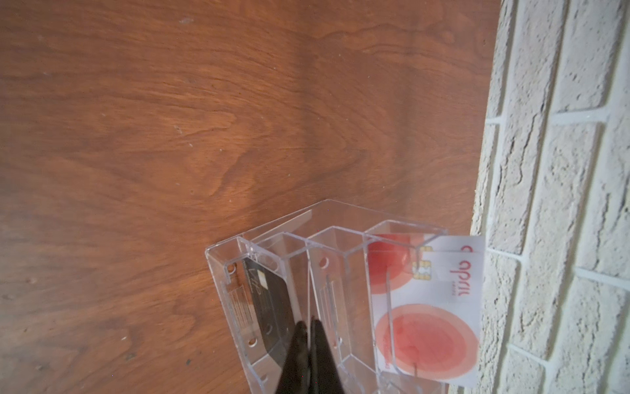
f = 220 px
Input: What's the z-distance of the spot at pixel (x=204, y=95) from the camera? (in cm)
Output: Estimated at 13.2 centimetres.
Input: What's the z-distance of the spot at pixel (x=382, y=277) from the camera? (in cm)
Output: Estimated at 12.8 centimetres.
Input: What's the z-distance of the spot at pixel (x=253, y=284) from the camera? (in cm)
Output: Estimated at 15.2 centimetres.
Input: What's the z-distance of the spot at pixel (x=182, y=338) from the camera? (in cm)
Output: Estimated at 14.6 centimetres.
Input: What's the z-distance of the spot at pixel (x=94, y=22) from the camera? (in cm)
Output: Estimated at 10.4 centimetres.
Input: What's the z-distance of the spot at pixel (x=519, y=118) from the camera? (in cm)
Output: Estimated at 30.4 centimetres.
